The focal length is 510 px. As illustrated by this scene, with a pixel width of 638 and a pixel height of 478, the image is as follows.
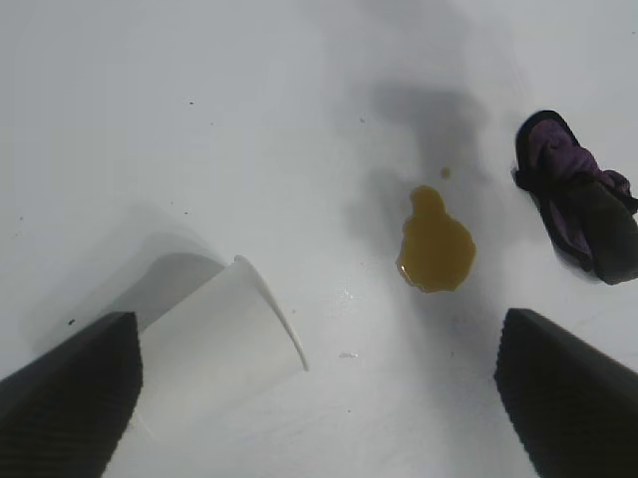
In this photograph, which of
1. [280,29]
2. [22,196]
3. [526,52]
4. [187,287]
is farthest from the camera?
[526,52]

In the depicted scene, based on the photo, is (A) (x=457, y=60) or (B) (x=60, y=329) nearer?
(B) (x=60, y=329)

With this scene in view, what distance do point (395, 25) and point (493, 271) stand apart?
18.4cm

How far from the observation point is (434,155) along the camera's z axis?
13.87 inches

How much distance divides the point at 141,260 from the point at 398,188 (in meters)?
0.165

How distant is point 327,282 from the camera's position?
0.310 meters

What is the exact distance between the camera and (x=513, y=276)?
1.238 ft

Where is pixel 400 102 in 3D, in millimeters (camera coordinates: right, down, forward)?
(50, -82, 342)

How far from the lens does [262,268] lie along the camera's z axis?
0.292 metres

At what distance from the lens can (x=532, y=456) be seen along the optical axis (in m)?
0.109

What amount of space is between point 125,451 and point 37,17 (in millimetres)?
213

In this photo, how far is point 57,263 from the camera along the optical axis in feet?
0.804

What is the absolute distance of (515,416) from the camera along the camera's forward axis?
0.380 feet

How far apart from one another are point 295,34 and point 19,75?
0.149 metres

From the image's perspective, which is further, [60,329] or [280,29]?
[280,29]

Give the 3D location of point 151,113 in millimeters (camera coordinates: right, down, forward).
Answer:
(-91, -58, 269)

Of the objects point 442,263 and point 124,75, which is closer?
point 124,75

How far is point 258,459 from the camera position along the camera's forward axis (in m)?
0.284

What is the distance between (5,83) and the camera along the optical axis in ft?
0.787

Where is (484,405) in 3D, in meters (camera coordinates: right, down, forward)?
(0.110, 0.125, 0.358)

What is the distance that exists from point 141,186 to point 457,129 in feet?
0.709

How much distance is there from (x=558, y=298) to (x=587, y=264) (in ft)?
0.112

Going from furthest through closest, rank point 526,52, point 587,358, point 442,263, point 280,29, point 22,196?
point 526,52 > point 442,263 > point 280,29 > point 22,196 > point 587,358
